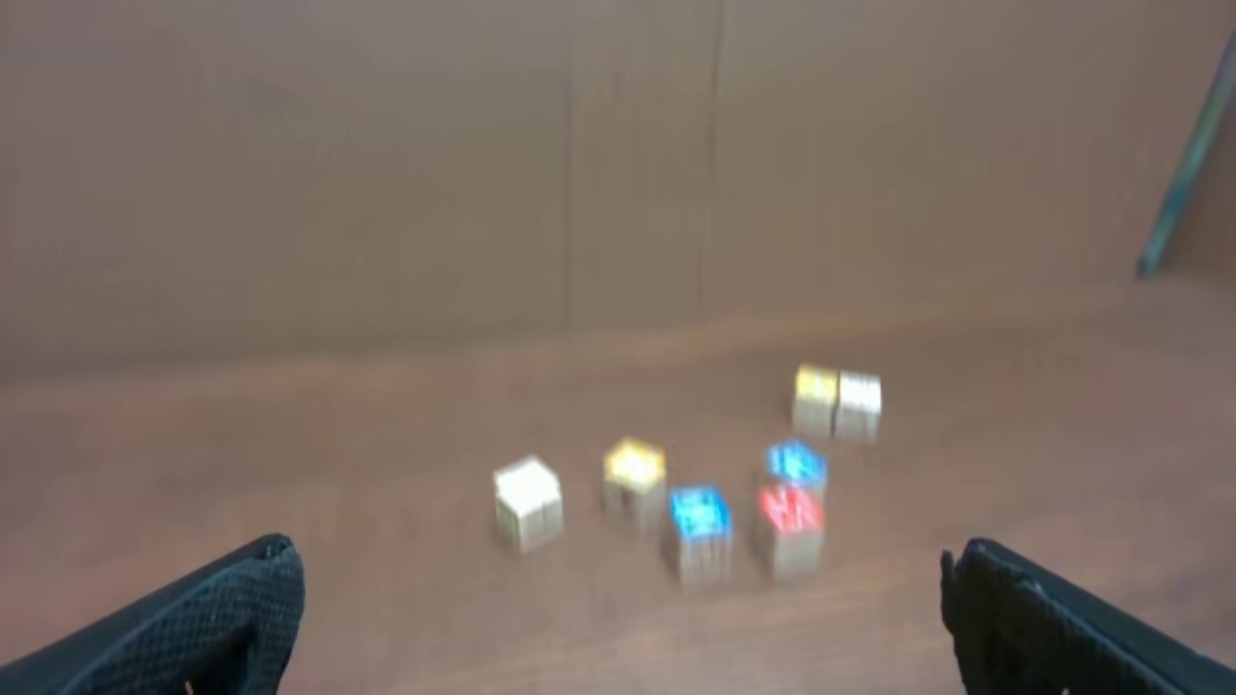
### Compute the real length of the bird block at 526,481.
~0.052 m

